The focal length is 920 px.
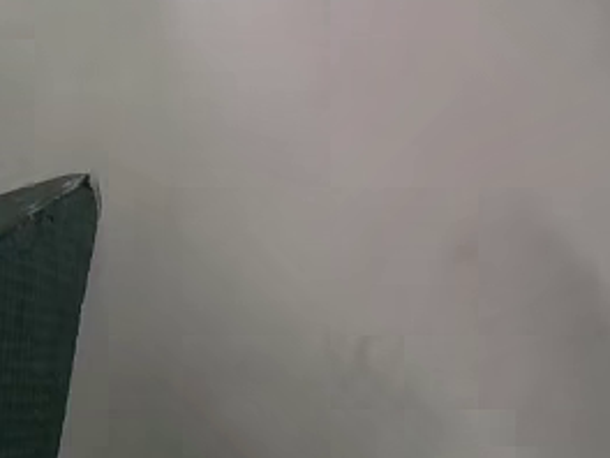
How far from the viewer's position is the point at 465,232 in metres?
0.139

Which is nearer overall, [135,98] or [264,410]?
[264,410]

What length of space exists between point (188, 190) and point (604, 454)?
6.9 centimetres

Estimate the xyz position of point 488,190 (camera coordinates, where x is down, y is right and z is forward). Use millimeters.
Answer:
(-6, 29, 144)

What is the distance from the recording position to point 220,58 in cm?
15.5

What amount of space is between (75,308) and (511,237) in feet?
0.233

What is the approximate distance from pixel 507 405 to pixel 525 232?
0.029 m

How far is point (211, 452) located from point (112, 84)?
0.065 m

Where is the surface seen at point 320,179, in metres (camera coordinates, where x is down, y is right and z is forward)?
(-0.008, 0.003, 0.142)

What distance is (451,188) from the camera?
5.65 inches

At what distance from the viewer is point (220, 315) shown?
12.4 centimetres

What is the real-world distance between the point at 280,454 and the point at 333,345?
1.7cm

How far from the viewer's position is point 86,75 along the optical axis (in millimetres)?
149

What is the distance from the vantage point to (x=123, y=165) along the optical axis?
0.455 feet

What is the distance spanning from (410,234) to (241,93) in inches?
1.48

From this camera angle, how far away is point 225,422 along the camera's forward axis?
4.54 inches

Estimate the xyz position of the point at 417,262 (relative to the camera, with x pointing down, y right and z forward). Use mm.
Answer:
(5, 17, 134)

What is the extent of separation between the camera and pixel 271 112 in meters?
0.149

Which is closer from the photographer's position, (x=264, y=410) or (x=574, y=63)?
(x=264, y=410)

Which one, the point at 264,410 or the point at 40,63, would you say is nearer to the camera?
the point at 264,410

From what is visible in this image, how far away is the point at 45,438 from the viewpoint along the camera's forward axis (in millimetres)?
85
